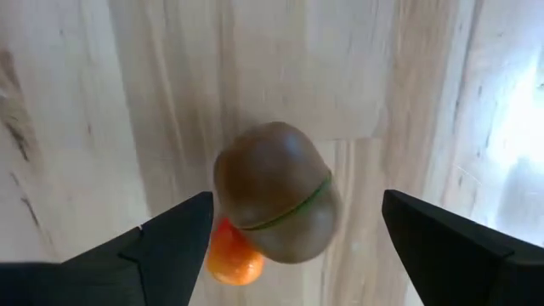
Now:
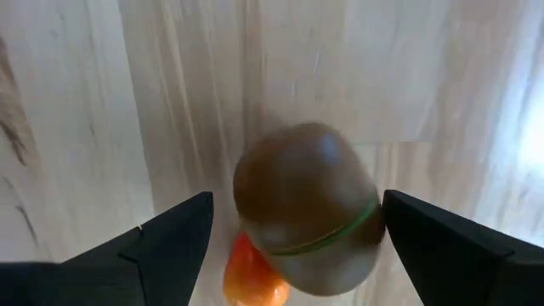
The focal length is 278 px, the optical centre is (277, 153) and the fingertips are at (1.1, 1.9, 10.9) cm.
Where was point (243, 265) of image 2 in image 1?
[224, 243]
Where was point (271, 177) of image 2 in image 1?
[244, 169]
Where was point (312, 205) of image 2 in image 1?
[277, 192]
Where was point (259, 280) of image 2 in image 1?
[237, 255]
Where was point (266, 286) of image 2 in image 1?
[243, 260]
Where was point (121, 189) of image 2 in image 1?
[115, 180]
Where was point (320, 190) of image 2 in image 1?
[287, 179]
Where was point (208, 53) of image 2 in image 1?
[190, 63]
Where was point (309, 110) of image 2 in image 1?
[278, 111]
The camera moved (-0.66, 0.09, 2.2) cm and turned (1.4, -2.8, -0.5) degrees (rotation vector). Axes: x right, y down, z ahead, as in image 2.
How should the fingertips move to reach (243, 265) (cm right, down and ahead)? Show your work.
Same point in image 1: (224, 243)
Lens distortion: small
Without the rotation = (224, 243) rotated by (-1.4, 2.8, 0.5) degrees = (237, 249)
Disparity in y = 249 - 265 = -16 px
Pixels from centre = 249 - 153 = 96 px
Depth = (focal length * move down - pixels from centre * move ahead) / disparity = (278 * 0.09 - 96 * 2.2) / (-16) = (25.02 - 211.2) / (-16) = -186.18 / (-16) = 11.6 cm
Right of the camera = (x - centre x) * depth / focal length = (243 - 277) * 11.6 / 278 = -1.4 cm
Down from the camera = (y - centre y) * depth / focal length = (265 - 153) * 11.6 / 278 = 4.7 cm
From the fingertips = (right, down, depth) - fingertips = (-1.4, 4.7, 11.6) - (1.1, 1.9, 10.9) = (-2.5, 2.8, 0.7) cm
Between the fingers? no
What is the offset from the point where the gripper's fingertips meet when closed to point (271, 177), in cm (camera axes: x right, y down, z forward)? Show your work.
Same point in image 1: (244, 169)
Lens distortion: small
Without the rotation = (244, 169) rotated by (-1.4, 2.8, 0.5) degrees = (257, 176)
Disparity in x = 257 - 271 = -14 px
Pixels from centre = 257 - 277 = -20 px
Depth = (focal length * move right - pixels from centre * move ahead) / disparity = (278 * (-0.66) - (-20) * 2.2) / (-14) = (-183.48 - (-44)) / (-14) = -139.48 / (-14) = 10.0 cm
Right of the camera = (x - centre x) * depth / focal length = (271 - 277) * 10.0 / 278 = -0.2 cm
Down from the camera = (y - centre y) * depth / focal length = (177 - 153) * 10.0 / 278 = 0.9 cm
From the fingertips = (right, down, depth) - fingertips = (-0.2, 0.9, 10.0) - (1.1, 1.9, 10.9) = (-1.3, -1.0, -0.9) cm
Between the fingers? maybe
